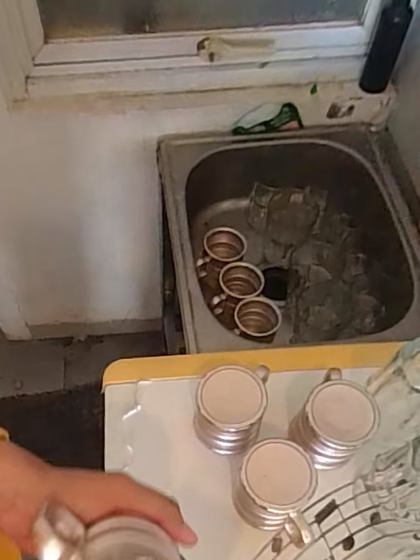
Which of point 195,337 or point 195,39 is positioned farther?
point 195,39

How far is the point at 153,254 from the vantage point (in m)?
1.237

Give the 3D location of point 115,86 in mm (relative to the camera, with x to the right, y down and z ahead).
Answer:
(-175, -339, 1004)

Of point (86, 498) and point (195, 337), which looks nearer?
point (86, 498)

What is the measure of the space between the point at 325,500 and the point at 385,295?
1.404ft

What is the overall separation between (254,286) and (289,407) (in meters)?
0.320

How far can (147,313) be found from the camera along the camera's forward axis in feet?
4.774

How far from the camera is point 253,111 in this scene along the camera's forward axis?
0.997 metres

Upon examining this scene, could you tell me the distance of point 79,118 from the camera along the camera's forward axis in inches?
38.76

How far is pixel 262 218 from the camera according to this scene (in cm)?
104.0

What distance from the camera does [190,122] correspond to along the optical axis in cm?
100.0

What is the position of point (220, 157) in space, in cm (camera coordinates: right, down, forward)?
(1.4, -21.6, 102.0)

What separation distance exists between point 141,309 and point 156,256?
24.3cm

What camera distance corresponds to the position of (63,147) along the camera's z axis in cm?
102.0

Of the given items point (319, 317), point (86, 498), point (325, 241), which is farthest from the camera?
point (325, 241)

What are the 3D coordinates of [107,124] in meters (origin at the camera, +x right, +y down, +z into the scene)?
(-0.187, -0.269, 0.987)

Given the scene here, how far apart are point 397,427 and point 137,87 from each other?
0.745 m

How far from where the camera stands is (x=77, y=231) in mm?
1172

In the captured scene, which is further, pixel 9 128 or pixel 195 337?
pixel 9 128

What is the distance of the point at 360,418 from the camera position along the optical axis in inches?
20.70

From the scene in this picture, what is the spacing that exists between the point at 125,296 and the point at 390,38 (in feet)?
2.564

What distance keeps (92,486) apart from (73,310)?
117.6 centimetres

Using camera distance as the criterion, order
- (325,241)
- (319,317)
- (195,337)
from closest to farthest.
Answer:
(195,337), (319,317), (325,241)
